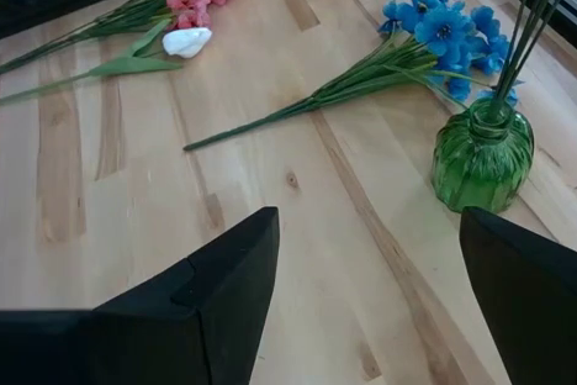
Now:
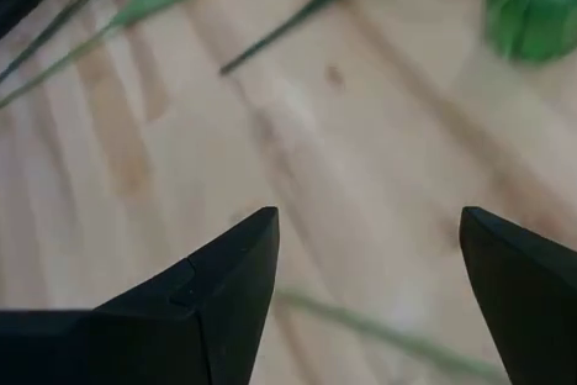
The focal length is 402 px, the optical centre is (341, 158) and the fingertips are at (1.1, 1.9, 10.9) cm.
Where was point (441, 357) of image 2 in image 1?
out of view
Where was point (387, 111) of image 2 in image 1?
[332, 226]
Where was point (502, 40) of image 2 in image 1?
[443, 190]
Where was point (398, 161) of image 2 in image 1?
[332, 277]
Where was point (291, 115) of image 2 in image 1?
[242, 208]
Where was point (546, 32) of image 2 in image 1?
[480, 194]
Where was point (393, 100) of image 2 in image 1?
[340, 217]
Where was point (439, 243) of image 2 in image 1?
[353, 369]
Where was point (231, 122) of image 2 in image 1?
[180, 201]
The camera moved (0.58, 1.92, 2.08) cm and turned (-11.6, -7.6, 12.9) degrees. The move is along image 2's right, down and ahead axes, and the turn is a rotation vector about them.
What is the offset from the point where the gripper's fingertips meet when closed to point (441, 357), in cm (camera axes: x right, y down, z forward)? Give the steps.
In image 1: out of view, so can't triangulate
Estimated depth ≈ 22.0 cm
Right of the camera = (x - centre x) · depth / focal length = (441 - 341) · 22.0 / 402 = 5.5 cm
Down from the camera = (y - centre y) · depth / focal length = (357 - 158) · 22.0 / 402 = 10.9 cm
Offset = (right, down, depth) - fingertips = (5.5, 10.9, 22.0) - (1.1, 1.9, 10.9) = (4.4, 9.0, 11.1) cm
Between the fingers? no
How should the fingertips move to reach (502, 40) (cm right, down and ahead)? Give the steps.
In image 1: (443, 190)
Lens distortion: small
Without the rotation = (443, 190) rotated by (11.6, 7.6, -12.9) degrees = (499, 77)
Parallax in y = 77 - 40 = 37 px
Pixels from centre = 77 - 158 = -81 px
Depth = (focal length · move down - pixels from centre · move ahead) / parallax = (402 · 1.92 - (-81) · 2.08) / 37 = (771.84 - (-168.48)) / 37 = 940.32 / 37 = 25.4 cm
Right of the camera = (x - centre x) · depth / focal length = (502 - 341) · 25.4 / 402 = 10.2 cm
Down from the camera = (y - centre y) · depth / focal length = (40 - 158) · 25.4 / 402 = -7.5 cm
Offset = (right, down, depth) - fingertips = (10.2, -7.5, 25.4) - (1.1, 1.9, 10.9) = (9.1, -9.4, 14.5) cm
Between the fingers? no
